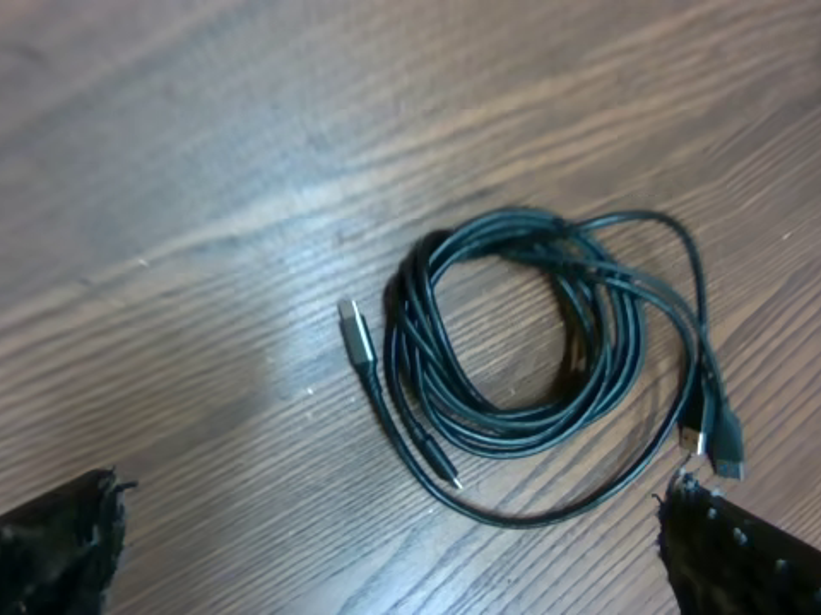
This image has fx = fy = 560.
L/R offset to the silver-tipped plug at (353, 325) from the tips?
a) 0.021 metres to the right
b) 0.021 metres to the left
b)
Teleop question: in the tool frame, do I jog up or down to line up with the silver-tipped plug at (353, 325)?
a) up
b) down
b)
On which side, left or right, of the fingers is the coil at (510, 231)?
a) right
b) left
a)
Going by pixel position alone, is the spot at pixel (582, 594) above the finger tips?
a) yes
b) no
b)
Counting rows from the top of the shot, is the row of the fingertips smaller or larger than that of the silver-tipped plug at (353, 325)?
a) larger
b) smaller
a)
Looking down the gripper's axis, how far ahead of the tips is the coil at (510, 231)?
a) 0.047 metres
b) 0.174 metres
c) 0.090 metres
b)
